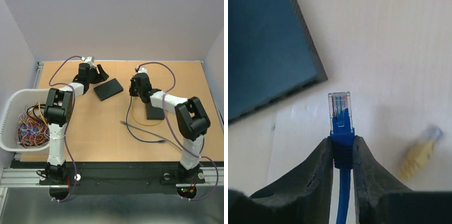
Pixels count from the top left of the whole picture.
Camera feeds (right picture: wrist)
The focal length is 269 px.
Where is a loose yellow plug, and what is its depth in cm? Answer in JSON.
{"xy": [421, 151], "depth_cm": 19.1}
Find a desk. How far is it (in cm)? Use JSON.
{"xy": [440, 26], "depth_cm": 20.9}
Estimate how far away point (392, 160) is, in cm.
20.9
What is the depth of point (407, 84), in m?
0.211
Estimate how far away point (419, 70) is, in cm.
20.9
